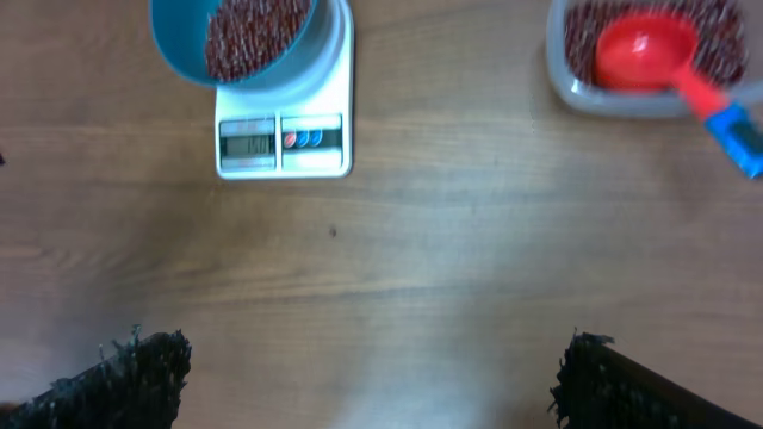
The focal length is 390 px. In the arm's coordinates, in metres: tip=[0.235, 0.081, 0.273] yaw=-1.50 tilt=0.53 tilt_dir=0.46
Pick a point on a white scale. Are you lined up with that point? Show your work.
White scale: pixel (281, 117)
Going straight down, the gripper lands at: (444, 267)
Offset right in the picture ≈ -0.165 m
Offset up in the picture ≈ 0.153 m
Picture right, in the arm's axes = (cos(yaw), sin(yaw)) = (cos(-1.50), sin(-1.50)) = (0.071, -0.997)
Picture up, in the arm's axes = (-sin(yaw), cos(yaw)) = (0.997, 0.071)
Move = offset right * picture right + offset up * picture up = -0.165 * (0.071, -0.997) + 0.153 * (0.997, 0.071) = (0.141, 0.175) m
Goal = tip + move = (0.235, 0.081) + (0.141, 0.175) = (0.376, 0.256) m
Distance to move = sqrt(0.141^2 + 0.175^2) = 0.225 m
Lined up (within 0.02 m)? 0.225 >= 0.02, so no
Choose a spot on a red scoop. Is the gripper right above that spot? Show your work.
Red scoop: pixel (650, 41)
Going straight down, the gripper lands at: (444, 267)
Offset right in the picture ≈ 0.166 m
Offset up in the picture ≈ 0.186 m
Picture right, in the arm's axes = (cos(yaw), sin(yaw)) = (cos(-1.50), sin(-1.50)) = (0.071, -0.997)
Picture up, in the arm's axes = (-sin(yaw), cos(yaw)) = (0.997, 0.071)
Move = offset right * picture right + offset up * picture up = 0.166 * (0.071, -0.997) + 0.186 * (0.997, 0.071) = (0.197, -0.152) m
Goal = tip + move = (0.235, 0.081) + (0.197, -0.152) = (0.432, -0.071) m
Distance to move = sqrt(0.197^2 + (-0.152)^2) = 0.249 m
Lined up (within 0.02 m)? 0.249 >= 0.02, so no
